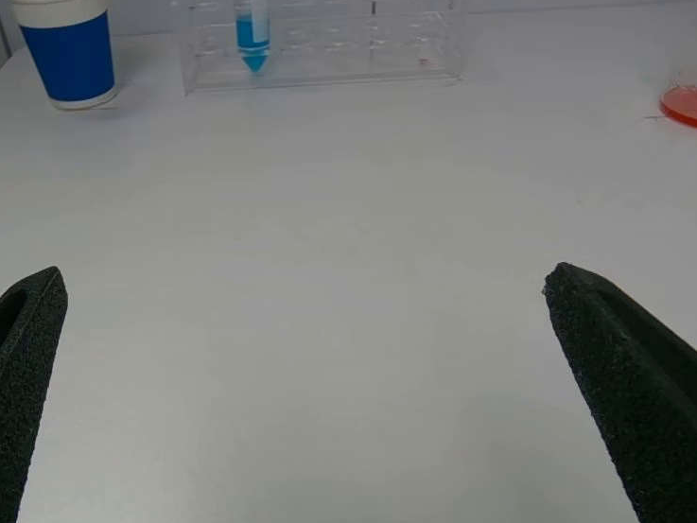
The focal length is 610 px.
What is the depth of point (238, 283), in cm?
32.8
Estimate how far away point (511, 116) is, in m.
0.450
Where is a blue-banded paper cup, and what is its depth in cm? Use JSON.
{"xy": [59, 2], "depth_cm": 45.5}
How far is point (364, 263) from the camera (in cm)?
33.3
